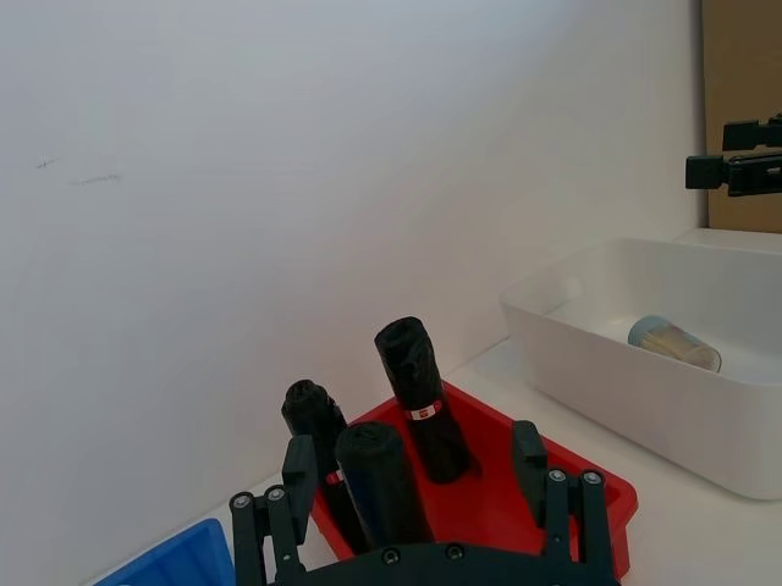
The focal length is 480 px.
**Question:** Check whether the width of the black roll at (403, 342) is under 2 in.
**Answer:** yes

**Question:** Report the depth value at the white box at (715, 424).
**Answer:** Close to 0.340 m.

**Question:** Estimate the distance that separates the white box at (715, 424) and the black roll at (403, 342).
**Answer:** approx 0.234 m

